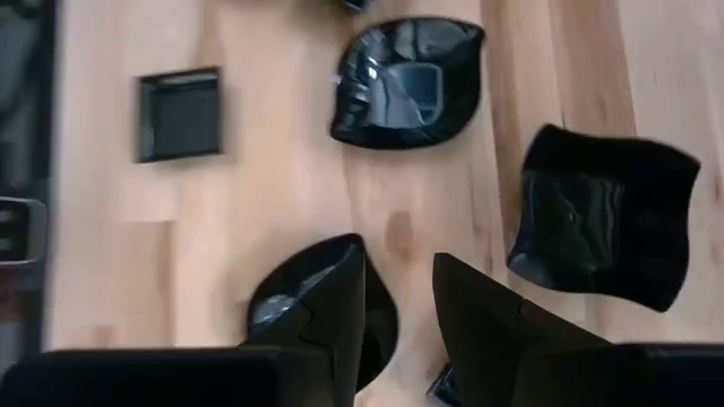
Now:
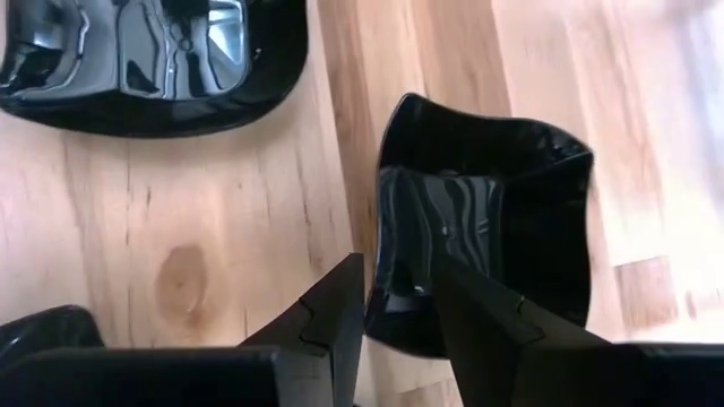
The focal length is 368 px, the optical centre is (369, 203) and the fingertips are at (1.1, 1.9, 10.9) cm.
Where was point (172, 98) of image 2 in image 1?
[401, 128]
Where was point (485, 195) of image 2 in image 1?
[609, 192]
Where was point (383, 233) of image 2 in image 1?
[522, 216]
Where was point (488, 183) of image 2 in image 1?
[611, 184]
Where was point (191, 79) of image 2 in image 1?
[411, 117]
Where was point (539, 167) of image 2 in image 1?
[651, 175]
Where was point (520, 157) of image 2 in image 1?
[636, 167]
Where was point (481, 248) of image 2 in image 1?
[599, 230]
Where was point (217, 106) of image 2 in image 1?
[424, 132]
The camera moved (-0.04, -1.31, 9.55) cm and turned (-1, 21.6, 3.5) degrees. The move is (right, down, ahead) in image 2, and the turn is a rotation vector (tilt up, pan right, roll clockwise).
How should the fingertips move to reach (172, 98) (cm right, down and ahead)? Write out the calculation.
Match in image 1: (401, 128)
Lens distortion: small
Without the rotation = (401, 128) rotated by (1, -21.6, -3.5) degrees = (254, 120)
Disparity in x = 254 - 172 = 82 px
Pixels from centre = 254 - 369 = -115 px
Depth = (focal length × move right - pixels from centre × move ahead) / disparity = (368 × (-0.04) - (-115) × 9.55) / 82 = (-14.72 - (-1098.25)) / 82 = 1083.53 / 82 = 13.2 cm
Right of the camera = (x - centre x) × depth / focal length = (172 - 369) × 13.2 / 368 = -7.1 cm
Down from the camera = (y - centre y) × depth / focal length = (98 - 203) × 13.2 / 368 = -3.8 cm
From the fingertips = (right, down, depth) - fingertips = (-7.1, -3.8, 13.2) - (1.1, 1.9, 10.9) = (-8.2, -5.7, 2.3) cm
Is that point where the fingertips would close? no
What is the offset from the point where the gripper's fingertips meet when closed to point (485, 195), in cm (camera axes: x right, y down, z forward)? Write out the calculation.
Match in image 1: (609, 192)
Lens distortion: small
Without the rotation = (609, 192) rotated by (1, -21.6, -3.5) degrees = (443, 179)
Disparity in x = 443 - 485 = -42 px
Pixels from centre = 443 - 369 = 74 px
Depth = (focal length × move right - pixels from centre × move ahead) / disparity = (368 × (-0.04) - 74 × 9.55) / (-42) = (-14.72 - 706.7) / (-42) = -721.42 / (-42) = 17.2 cm
Right of the camera = (x - centre x) × depth / focal length = (485 - 369) × 17.2 / 368 = 5.4 cm
Down from the camera = (y - centre y) × depth / focal length = (195 - 203) × 17.2 / 368 = -0.4 cm
From the fingertips = (right, down, depth) - fingertips = (5.4, -0.4, 17.2) - (1.1, 1.9, 10.9) = (4.3, -2.3, 6.3) cm
Is that point where the fingertips would close? no
